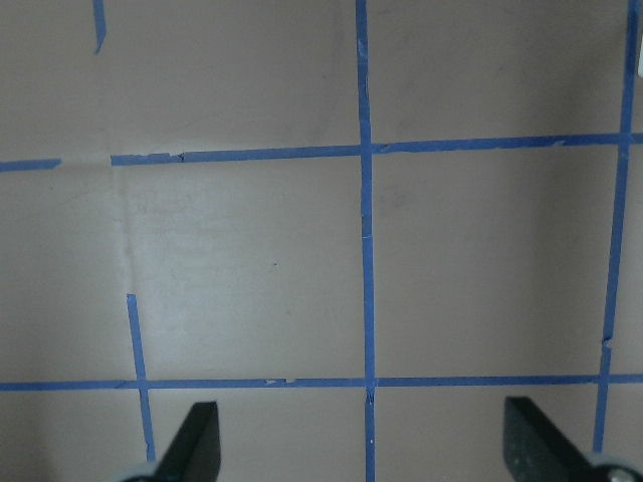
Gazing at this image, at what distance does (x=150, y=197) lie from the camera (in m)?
0.47

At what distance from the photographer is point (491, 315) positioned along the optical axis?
18.50 inches

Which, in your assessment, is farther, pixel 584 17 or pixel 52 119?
pixel 52 119

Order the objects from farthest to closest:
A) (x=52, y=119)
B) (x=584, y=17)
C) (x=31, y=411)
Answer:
(x=31, y=411) → (x=52, y=119) → (x=584, y=17)

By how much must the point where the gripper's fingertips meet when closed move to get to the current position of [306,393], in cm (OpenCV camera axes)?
(-2.9, 10.4, 33.7)

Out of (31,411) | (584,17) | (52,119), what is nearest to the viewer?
(584,17)

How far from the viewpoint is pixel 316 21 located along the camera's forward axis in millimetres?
426

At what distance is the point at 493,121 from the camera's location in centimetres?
43.4

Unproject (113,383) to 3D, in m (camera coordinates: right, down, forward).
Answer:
(-0.229, 0.155, 0.509)

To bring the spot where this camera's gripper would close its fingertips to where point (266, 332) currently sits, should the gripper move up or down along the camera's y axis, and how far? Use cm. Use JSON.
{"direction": "down", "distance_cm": 3.8}

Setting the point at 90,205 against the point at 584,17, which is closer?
the point at 584,17

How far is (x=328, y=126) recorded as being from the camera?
443 mm

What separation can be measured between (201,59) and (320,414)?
1.242ft

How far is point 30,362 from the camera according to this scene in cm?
51.0

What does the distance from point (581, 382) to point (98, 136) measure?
0.55 metres

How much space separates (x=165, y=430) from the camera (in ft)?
1.69

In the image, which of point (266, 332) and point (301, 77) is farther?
point (266, 332)

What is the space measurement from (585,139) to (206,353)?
430mm

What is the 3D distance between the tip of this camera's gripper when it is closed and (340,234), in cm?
30.9

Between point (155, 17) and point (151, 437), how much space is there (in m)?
0.44

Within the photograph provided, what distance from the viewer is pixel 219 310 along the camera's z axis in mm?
486

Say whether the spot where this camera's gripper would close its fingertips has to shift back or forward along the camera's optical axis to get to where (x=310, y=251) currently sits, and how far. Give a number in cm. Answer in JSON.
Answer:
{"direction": "forward", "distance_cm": 30.8}

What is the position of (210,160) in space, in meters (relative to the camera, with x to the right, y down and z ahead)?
(-0.110, -0.079, 0.456)

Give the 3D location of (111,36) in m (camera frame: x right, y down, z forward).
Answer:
(-0.200, -0.193, 0.439)

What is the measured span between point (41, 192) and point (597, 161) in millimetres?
543

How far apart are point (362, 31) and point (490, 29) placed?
0.12m

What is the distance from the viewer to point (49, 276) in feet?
1.61
